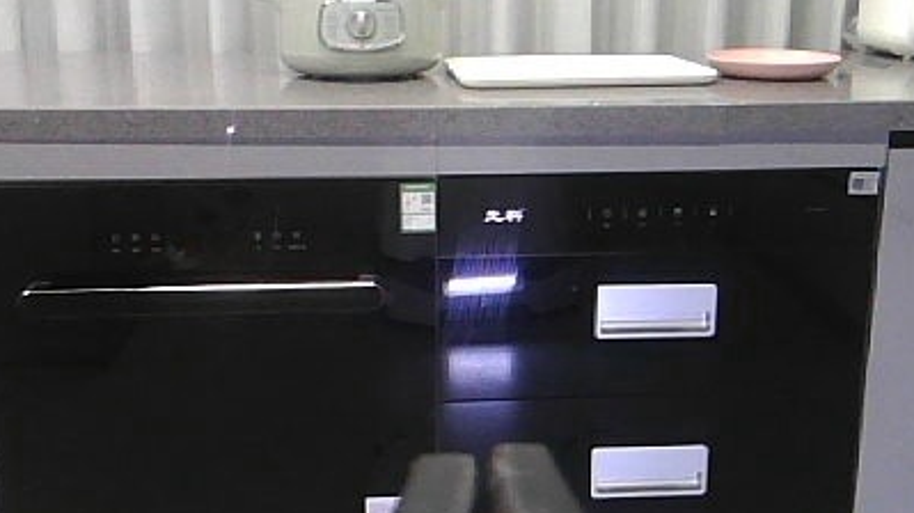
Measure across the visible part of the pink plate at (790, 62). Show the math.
True size: about 18.1 cm
Endpoints: (711, 62), (839, 62)
Apparent size = 839 - 711 = 128 px
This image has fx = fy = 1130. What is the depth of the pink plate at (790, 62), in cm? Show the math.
Depth = focal length * true size / apparent size = 1130 * 18.1 / 128 = 159.8 cm
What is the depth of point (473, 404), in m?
1.525
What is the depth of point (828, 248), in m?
1.507
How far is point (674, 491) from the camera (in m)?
1.591
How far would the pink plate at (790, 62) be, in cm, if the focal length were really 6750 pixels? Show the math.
Depth = focal length * true size / apparent size = 6750 * 18.1 / 128 = 954.5 cm
